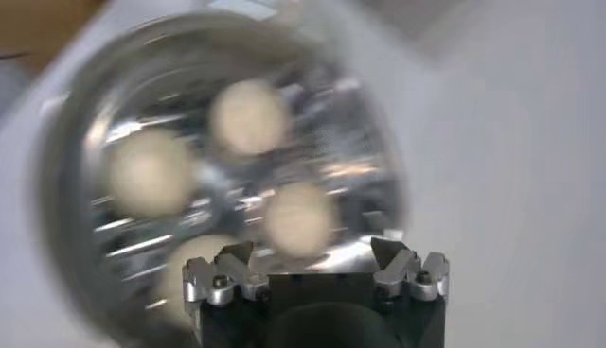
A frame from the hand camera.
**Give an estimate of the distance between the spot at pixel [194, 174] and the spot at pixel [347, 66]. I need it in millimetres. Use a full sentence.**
The 3D distance between the spot at pixel [194, 174] and the spot at pixel [347, 66] comes to 445 mm.

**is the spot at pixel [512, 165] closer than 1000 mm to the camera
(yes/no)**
Yes

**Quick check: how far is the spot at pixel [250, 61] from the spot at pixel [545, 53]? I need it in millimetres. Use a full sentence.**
The 3D distance between the spot at pixel [250, 61] and the spot at pixel [545, 53] comes to 686 mm.

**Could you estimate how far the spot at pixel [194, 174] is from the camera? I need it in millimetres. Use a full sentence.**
The estimated depth of the spot at pixel [194, 174] from the camera is 273 mm.

